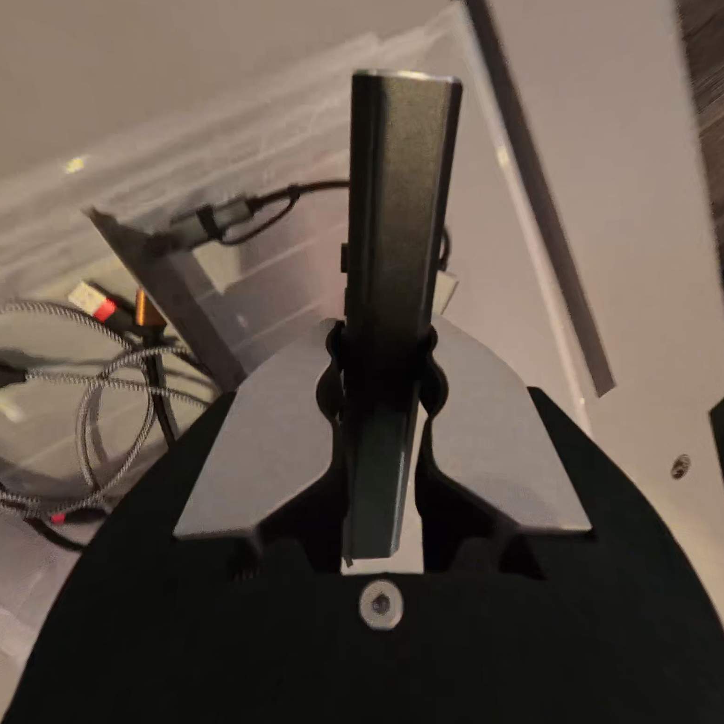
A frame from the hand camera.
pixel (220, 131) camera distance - 198 millimetres
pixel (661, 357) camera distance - 352 millimetres
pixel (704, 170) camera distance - 1215 millimetres
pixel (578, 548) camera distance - 60 millimetres
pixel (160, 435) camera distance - 233 millimetres
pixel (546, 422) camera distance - 83 millimetres
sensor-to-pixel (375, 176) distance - 83 millimetres
